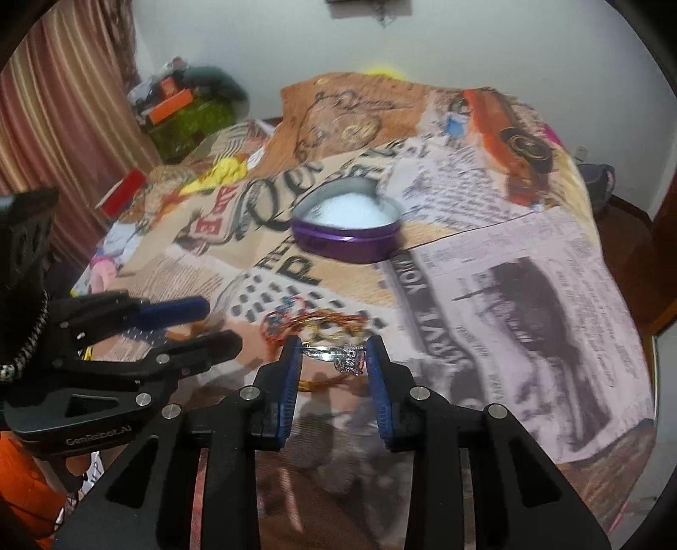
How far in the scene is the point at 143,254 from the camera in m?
0.34

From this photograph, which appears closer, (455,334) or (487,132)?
(455,334)

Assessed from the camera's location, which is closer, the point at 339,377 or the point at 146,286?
the point at 339,377

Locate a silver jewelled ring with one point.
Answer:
(339, 358)

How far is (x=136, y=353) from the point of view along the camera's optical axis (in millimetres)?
206

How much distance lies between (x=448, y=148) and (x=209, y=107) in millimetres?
1562

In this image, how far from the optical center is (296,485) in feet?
0.31

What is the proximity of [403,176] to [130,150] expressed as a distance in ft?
6.09

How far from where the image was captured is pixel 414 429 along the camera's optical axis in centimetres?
6.7

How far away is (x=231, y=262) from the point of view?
26.4 centimetres

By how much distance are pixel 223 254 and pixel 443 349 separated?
0.24 m

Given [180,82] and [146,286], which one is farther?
[180,82]

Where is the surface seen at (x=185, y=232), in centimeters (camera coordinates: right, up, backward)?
(-19.7, 6.5, -31.6)

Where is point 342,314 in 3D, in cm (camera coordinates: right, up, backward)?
(0.9, -2.5, -18.9)

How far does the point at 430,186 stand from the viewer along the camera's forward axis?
0.906 ft

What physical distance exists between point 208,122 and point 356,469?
5.821 feet

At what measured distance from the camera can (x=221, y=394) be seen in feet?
0.44

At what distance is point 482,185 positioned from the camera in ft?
0.85
